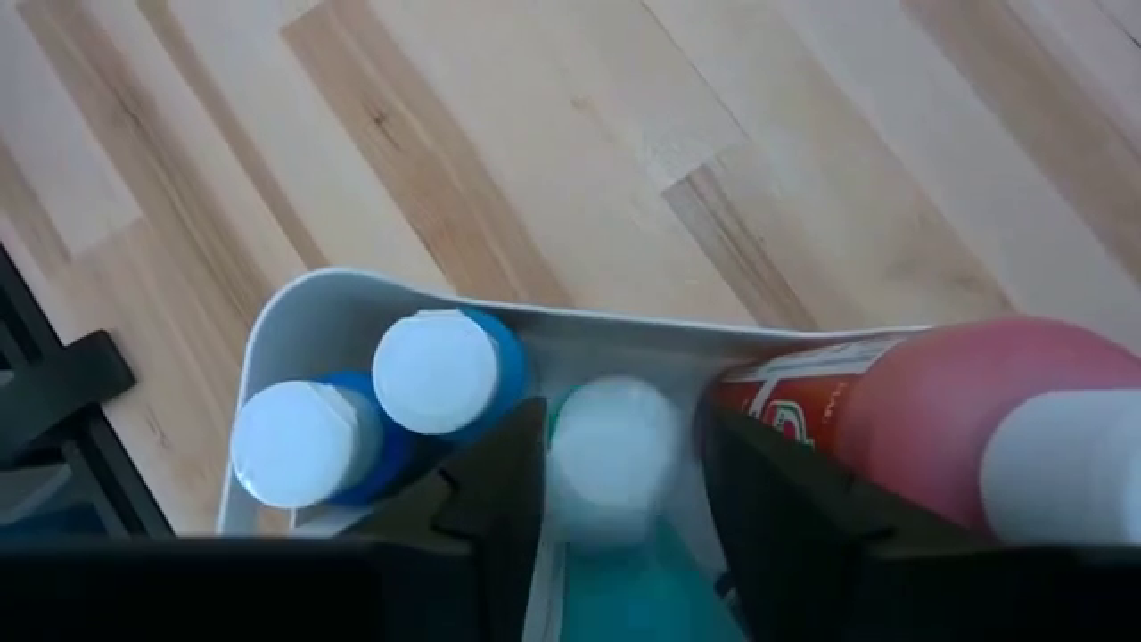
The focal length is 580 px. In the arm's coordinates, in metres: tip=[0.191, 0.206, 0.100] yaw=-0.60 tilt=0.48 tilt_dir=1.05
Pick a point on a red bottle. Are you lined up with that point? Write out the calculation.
Red bottle: at (910, 414)
Spot straight below the gripper: (611, 406)
Gap right in the picture ≈ 0.041 m
Gap up in the picture ≈ 0.002 m
Picture right, in the arm's axes = (cos(yaw), sin(yaw)) = (cos(-0.60), sin(-0.60)) = (0.825, -0.565)
Picture up, in the arm's axes = (-sin(yaw), cos(yaw)) = (0.565, 0.825)
Move = gap right · picture right + gap up · picture up = 0.041 · (0.825, -0.565) + 0.002 · (0.565, 0.825) = (0.035, -0.022) m
Goal = tip + move = (0.191, 0.206) + (0.035, -0.022) = (0.226, 0.184) m
Distance to move = √(0.035² + (-0.022)²) = 0.041 m
Lined up (within 0.02 m)? 0.041 ≥ 0.02, so no
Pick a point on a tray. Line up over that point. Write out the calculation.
Tray: at (284, 307)
Spot straight below the gripper: (611, 406)
Gap right in the picture ≈ -0.086 m
Gap up in the picture ≈ 0.027 m
Picture right, in the arm's axes = (cos(yaw), sin(yaw)) = (cos(-0.60), sin(-0.60)) = (0.825, -0.565)
Picture up, in the arm's axes = (-sin(yaw), cos(yaw)) = (0.565, 0.825)
Move = gap right · picture right + gap up · picture up = -0.086 · (0.825, -0.565) + 0.027 · (0.565, 0.825) = (-0.056, 0.071) m
Goal = tip + move = (0.191, 0.206) + (-0.056, 0.071) = (0.135, 0.277) m
Distance to move = √((-0.056)² + 0.071²) = 0.090 m
Lined up before the move (within 0.02 m)? 0.090 ≥ 0.02, so no
